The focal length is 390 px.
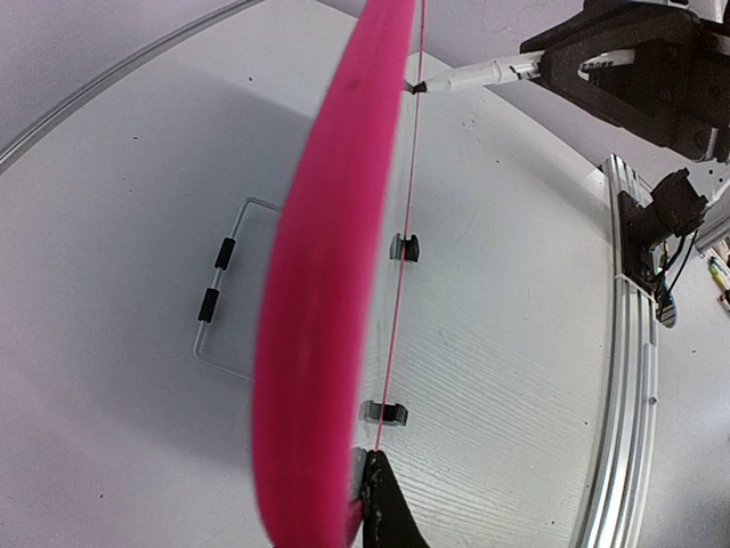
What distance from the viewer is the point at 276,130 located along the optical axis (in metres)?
0.407

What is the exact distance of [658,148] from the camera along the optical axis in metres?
0.565

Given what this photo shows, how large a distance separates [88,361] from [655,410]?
61.7 cm

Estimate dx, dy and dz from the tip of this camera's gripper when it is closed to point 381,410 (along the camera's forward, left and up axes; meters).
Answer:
(0.200, -0.020, -0.061)

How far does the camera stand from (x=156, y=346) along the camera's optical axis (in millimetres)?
267

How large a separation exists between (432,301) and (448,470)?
6.14 inches

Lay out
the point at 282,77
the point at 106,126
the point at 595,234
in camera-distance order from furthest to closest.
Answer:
1. the point at 595,234
2. the point at 282,77
3. the point at 106,126

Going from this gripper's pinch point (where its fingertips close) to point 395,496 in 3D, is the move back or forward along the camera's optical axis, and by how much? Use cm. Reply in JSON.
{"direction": "back", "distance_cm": 2.5}

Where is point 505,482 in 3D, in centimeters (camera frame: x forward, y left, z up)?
(29.6, -13.5, -19.3)

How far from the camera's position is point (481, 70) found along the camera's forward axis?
0.398 ft

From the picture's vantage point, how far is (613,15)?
11.7cm

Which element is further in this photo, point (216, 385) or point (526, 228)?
point (526, 228)

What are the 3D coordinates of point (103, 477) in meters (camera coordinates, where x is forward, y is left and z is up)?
(0.209, 0.181, -0.150)

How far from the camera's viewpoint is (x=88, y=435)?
0.718 feet

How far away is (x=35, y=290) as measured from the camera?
0.249 metres

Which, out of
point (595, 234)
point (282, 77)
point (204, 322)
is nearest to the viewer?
point (204, 322)

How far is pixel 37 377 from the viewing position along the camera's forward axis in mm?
222

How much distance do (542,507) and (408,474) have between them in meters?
0.150

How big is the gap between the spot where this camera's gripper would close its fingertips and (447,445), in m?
0.241

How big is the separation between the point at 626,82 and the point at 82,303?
0.385 metres

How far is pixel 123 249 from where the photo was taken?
0.293m

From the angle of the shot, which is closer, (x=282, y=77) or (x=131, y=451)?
(x=131, y=451)

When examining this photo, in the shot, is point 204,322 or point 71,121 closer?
point 204,322

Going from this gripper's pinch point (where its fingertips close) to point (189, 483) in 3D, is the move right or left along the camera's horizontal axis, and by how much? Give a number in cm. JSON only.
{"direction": "left", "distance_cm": 11.8}

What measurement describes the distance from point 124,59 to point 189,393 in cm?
43.6

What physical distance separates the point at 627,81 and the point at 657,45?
2.4cm

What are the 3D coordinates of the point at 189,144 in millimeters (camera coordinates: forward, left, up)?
(364, 172, 128)
